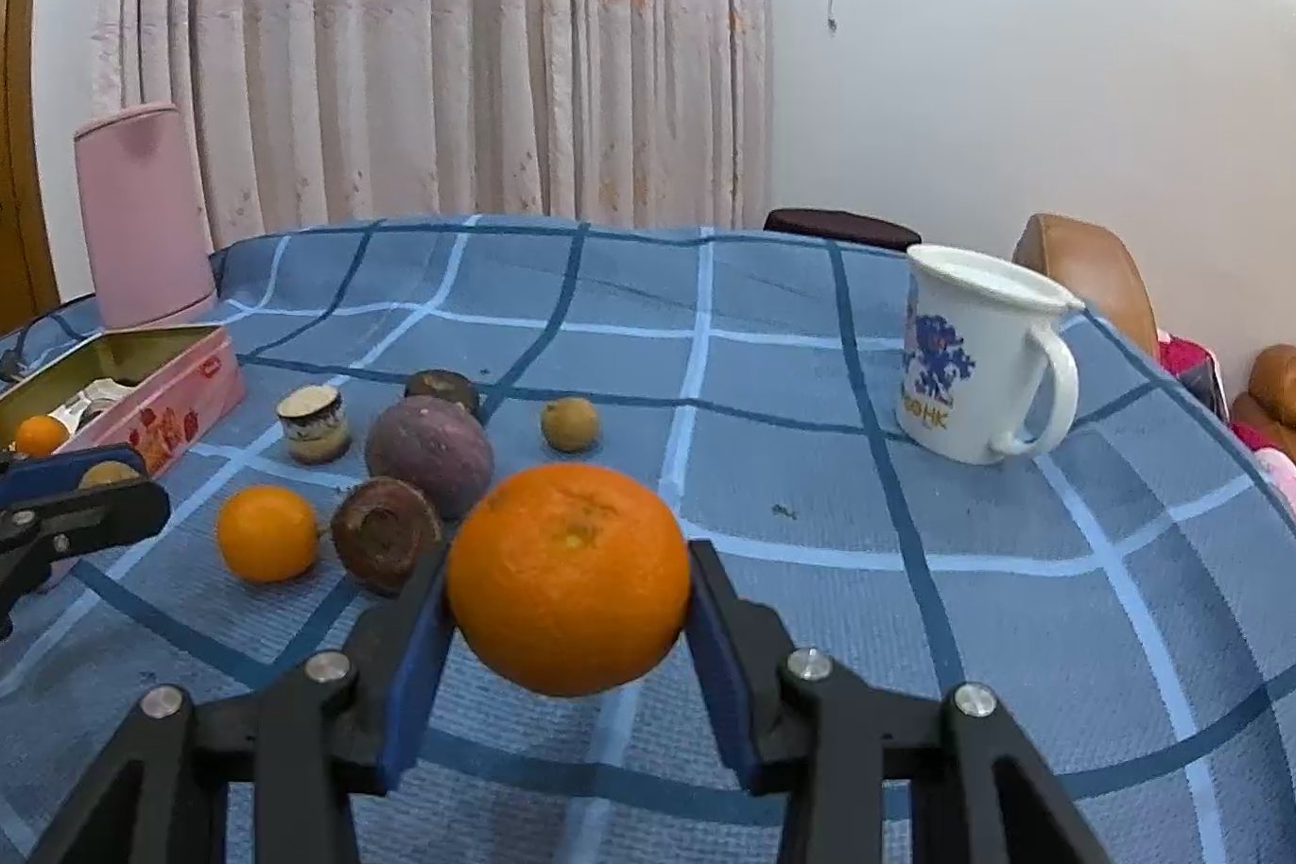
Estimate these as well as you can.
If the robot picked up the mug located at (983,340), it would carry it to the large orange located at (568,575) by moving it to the left in the frame.
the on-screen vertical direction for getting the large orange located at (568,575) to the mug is up
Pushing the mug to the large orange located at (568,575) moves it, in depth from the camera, closer
